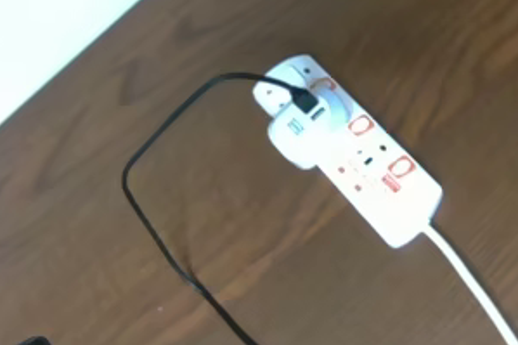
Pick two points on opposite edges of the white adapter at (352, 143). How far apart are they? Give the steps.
Real size: about 6.7 cm
Edge pixels: (324, 173), (375, 120)
Size in the image = sqrt((375 - 324)^2 + (173 - 120)^2) = 74 px
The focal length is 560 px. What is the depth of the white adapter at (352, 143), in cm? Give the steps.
Distance = focal length * real size / size in the image = 560 * 6.7 / 74 = 50.7 cm
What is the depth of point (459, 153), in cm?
49.6
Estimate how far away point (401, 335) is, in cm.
46.3
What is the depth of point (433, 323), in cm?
45.9
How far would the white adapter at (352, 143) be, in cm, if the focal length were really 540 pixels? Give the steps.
Distance = focal length * real size / size in the image = 540 * 6.7 / 74 = 48.9 cm
